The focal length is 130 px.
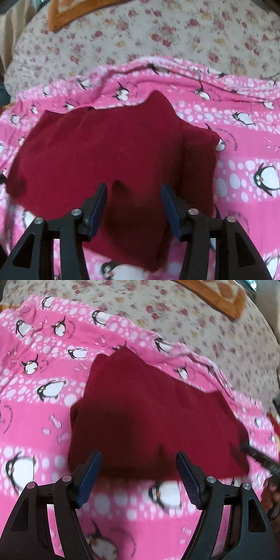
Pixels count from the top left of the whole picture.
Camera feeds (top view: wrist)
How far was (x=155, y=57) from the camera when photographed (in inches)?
9.72

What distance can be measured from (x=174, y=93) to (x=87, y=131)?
0.634 feet

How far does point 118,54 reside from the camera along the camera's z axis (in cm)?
29.5

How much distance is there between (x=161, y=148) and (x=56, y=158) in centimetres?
16.4

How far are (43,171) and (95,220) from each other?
0.163 meters

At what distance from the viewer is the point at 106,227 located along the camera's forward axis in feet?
0.351

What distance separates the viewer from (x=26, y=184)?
6.41 inches

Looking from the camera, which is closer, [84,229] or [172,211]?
[84,229]

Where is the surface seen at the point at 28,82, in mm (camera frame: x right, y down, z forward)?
(-495, -280, 403)

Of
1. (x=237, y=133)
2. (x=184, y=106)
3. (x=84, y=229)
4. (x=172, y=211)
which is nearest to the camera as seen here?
(x=84, y=229)

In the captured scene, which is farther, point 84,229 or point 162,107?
point 162,107

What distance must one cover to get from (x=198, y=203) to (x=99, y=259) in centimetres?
12.6

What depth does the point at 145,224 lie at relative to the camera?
0.340ft

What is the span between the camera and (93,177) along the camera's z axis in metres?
0.148

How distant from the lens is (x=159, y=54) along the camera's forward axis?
0.272 metres

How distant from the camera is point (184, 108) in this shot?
0.253 metres

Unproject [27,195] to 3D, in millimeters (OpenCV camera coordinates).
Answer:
(-192, 89, 151)
